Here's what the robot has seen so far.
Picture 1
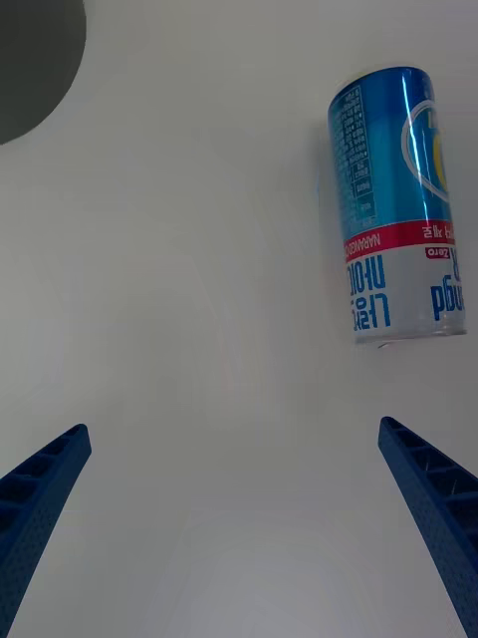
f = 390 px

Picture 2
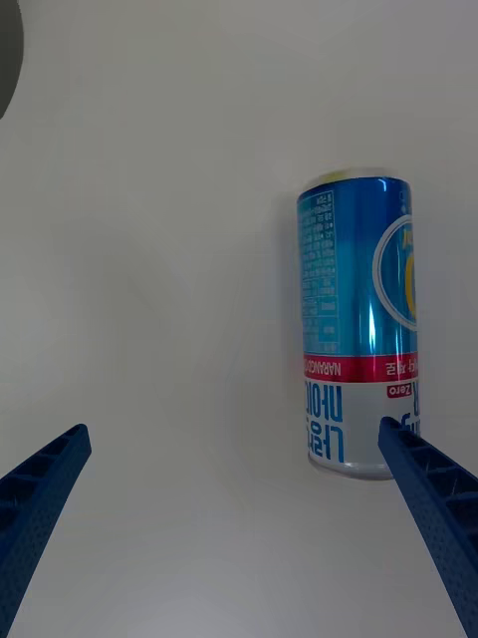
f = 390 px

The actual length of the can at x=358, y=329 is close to 128mm.
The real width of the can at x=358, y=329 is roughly 50mm.
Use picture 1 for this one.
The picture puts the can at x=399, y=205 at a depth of 179mm.
